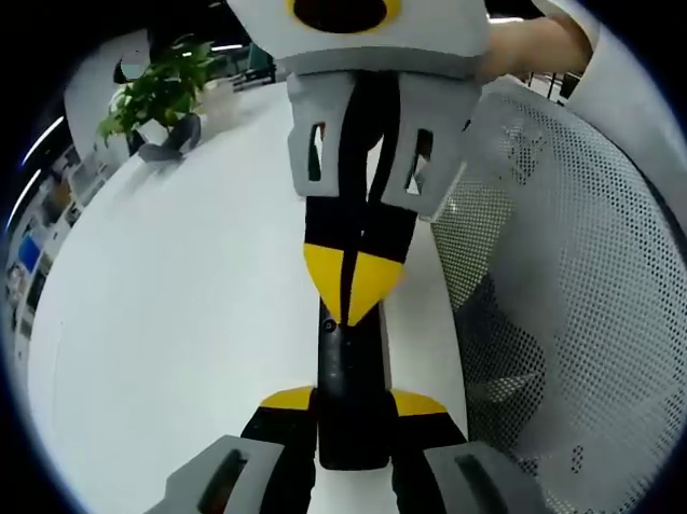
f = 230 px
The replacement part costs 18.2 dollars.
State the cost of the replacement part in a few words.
18.2 dollars
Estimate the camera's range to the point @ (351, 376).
111 mm
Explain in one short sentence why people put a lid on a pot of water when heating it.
A lid traps heat so the water boils faster.
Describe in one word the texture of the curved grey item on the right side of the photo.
Mesh
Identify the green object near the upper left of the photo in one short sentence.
It is a leafy plant.
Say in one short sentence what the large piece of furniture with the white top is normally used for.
It is normally used for working at or putting things on.
